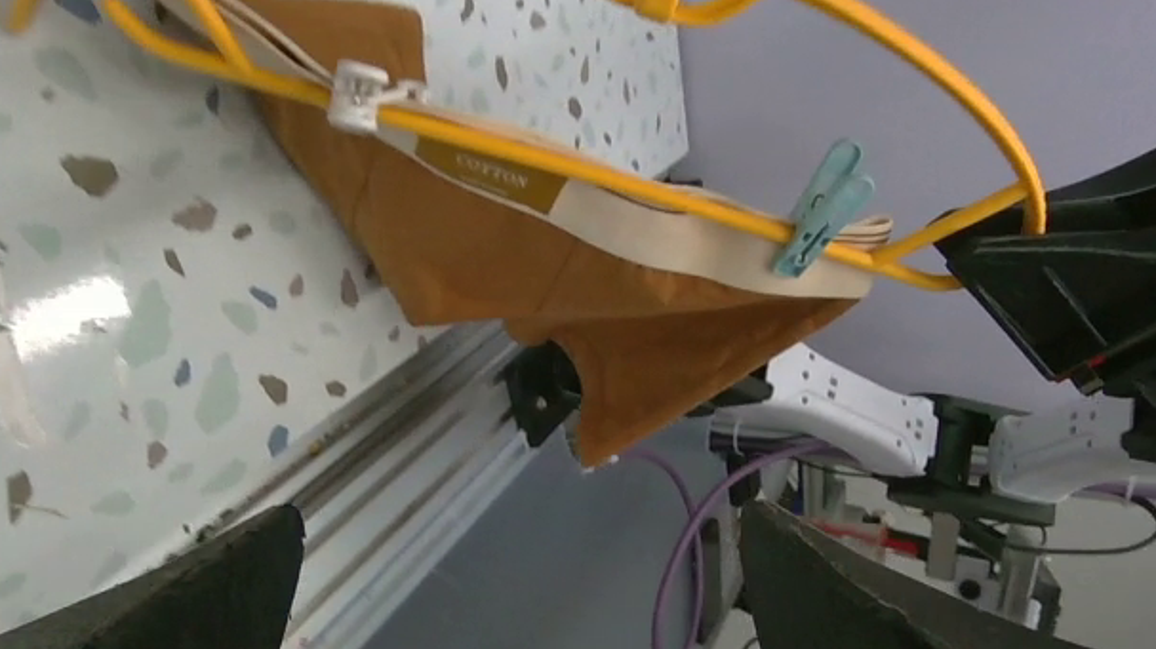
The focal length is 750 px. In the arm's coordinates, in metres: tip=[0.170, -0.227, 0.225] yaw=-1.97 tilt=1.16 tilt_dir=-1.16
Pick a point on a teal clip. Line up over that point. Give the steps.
Teal clip: at (840, 189)
Spot straight below the gripper: (14, 412)
Error right in the picture ≈ 0.160 m
Error up in the picture ≈ 0.081 m
Picture right, in the arm's axes = (cos(yaw), sin(yaw)) = (cos(-1.97), sin(-1.97)) = (-0.389, -0.921)
Picture up, in the arm's axes = (-sin(yaw), cos(yaw)) = (0.921, -0.389)
Move = error right * picture right + error up * picture up = 0.160 * (-0.389, -0.921) + 0.081 * (0.921, -0.389) = (0.012, -0.179) m
New position = tip + move = (0.170, -0.227) + (0.012, -0.179) = (0.182, -0.406) m
Distance to move = sqrt(0.012^2 + (-0.179)^2) = 0.179 m
Lined up already (within 0.02 m)? 0.179 >= 0.02, so no
